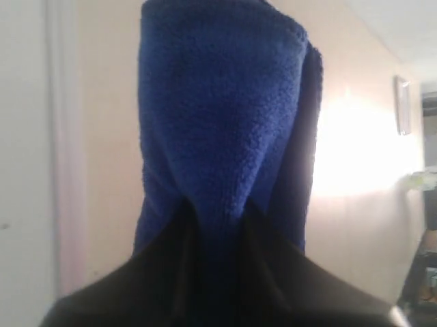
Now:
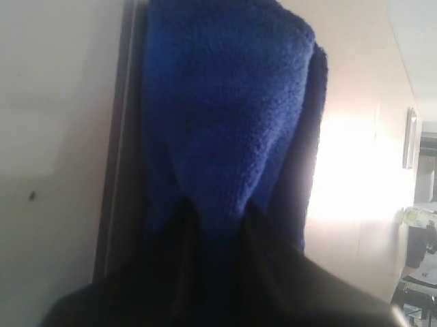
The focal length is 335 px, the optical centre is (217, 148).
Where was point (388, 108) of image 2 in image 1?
[363, 83]
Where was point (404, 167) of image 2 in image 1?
[400, 133]
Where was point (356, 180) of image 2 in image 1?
[332, 157]
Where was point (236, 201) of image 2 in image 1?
moved
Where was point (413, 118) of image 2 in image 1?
[403, 84]
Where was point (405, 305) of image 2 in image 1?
[428, 269]
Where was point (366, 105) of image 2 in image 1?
[330, 88]
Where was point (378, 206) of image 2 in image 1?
[370, 177]
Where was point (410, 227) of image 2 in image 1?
[424, 192]
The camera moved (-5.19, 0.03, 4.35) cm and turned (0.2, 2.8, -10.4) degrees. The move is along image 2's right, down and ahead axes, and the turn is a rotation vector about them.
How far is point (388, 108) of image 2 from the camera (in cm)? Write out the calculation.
Match in image 1: (363, 83)
Lens distortion: small
Without the rotation = (363, 83) rotated by (-0.2, -2.8, 10.4) degrees = (353, 111)
Shift in x = 353 − 388 = -35 px
Pixels from centre = 353 − 217 = 136 px
Depth = (focal length × move right − pixels from centre × move ahead) ÷ shift = (335 × (-5.19) − 136 × 4.35) ÷ (-35) = (-1738.65 − 591.6) ÷ (-35) = -2330.25 ÷ (-35) = 66.6 cm
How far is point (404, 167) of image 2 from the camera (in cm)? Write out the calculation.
Match in image 1: (400, 133)
Lens distortion: small
Without the rotation = (400, 133) rotated by (-0.2, -2.8, 10.4) degrees = (379, 166)
Shift in x = 379 − 404 = -25 px
Pixels from centre = 379 − 217 = 162 px
Depth = (focal length × move right − pixels from centre × move ahead) ÷ shift = (335 × (-5.19) − 162 × 4.35) ÷ (-25) = (-1738.65 − 704.7) ÷ (-25) = -2443.35 ÷ (-25) = 97.7 cm
